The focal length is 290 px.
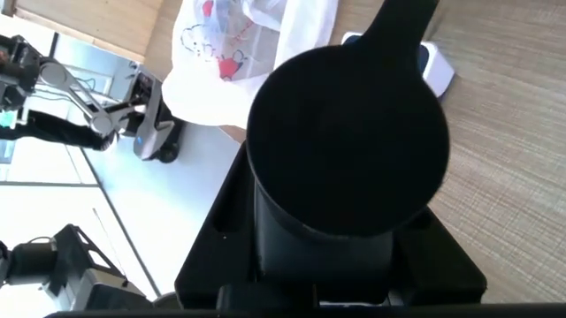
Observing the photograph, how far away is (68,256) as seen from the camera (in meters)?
0.600

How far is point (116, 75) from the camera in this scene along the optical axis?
274.1cm

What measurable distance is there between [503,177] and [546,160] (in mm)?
31

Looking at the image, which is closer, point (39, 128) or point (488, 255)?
point (488, 255)

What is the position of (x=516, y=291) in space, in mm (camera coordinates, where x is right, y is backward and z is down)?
(190, -232, 109)

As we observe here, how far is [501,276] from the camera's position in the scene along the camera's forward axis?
0.239 m

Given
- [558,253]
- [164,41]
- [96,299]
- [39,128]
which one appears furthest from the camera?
[39,128]

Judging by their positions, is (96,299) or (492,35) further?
(96,299)

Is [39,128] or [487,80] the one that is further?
[39,128]

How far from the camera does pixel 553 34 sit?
23.1 cm

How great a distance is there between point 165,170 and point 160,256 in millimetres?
616

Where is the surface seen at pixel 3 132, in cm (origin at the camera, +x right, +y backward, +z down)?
(-205.9, -210.0, -19.3)

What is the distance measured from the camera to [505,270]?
238 mm

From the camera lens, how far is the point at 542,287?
0.223 m

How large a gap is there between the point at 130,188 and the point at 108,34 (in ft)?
6.834

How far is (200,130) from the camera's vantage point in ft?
5.896

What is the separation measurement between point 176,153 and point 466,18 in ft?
6.293

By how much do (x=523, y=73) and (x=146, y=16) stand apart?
30.21 inches

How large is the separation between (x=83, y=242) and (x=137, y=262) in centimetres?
188.5

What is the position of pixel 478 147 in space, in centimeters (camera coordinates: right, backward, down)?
(17.7, -25.8, -1.0)

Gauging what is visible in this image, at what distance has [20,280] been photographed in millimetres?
574

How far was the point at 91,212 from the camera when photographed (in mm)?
2627

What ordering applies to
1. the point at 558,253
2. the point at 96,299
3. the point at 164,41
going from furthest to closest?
the point at 164,41 → the point at 96,299 → the point at 558,253
